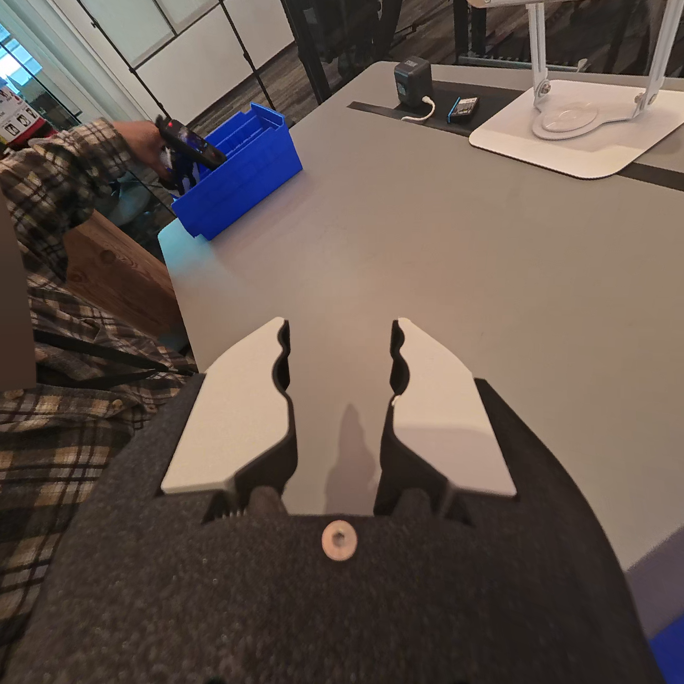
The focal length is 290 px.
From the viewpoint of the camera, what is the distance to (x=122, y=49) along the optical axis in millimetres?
3422

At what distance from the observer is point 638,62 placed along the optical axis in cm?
133.9

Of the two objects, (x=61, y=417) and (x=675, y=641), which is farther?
(x=61, y=417)

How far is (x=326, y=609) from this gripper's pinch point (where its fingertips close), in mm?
113

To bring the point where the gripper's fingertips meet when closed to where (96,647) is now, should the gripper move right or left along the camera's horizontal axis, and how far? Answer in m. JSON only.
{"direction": "left", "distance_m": 0.032}

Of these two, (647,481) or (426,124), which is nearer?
(647,481)

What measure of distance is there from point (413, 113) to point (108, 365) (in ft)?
2.311

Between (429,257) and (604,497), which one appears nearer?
(604,497)

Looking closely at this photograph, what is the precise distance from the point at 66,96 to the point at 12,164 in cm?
470.6

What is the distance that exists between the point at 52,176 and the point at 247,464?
673 millimetres

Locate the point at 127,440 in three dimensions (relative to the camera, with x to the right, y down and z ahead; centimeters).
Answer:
(-26.6, 12.3, 35.6)

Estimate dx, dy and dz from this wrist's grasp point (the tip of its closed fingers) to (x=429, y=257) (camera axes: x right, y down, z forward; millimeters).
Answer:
(116, -103, 240)

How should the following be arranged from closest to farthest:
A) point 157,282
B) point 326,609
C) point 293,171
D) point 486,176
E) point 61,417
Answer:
point 326,609
point 61,417
point 486,176
point 293,171
point 157,282

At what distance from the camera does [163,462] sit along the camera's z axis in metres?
0.065

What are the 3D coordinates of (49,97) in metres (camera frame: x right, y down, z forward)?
(-3.218, -2.689, 3.155)

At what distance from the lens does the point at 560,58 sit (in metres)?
1.688

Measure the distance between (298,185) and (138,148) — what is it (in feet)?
1.000

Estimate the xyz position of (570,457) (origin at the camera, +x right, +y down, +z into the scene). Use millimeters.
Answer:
(183, 93, 231)

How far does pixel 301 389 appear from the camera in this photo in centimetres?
35.9

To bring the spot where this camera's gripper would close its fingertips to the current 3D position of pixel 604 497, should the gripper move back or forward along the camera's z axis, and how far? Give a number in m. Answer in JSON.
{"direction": "forward", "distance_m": 0.068}

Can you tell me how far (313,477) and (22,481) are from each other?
270mm

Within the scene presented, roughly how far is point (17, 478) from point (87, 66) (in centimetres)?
508.3

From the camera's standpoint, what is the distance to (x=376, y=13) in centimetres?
201.0

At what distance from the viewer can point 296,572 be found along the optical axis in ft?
0.149

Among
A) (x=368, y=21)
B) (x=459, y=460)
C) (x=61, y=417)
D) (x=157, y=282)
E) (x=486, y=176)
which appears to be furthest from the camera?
(x=368, y=21)

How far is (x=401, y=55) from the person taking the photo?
2.599m

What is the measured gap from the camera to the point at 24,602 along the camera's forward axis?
247 millimetres
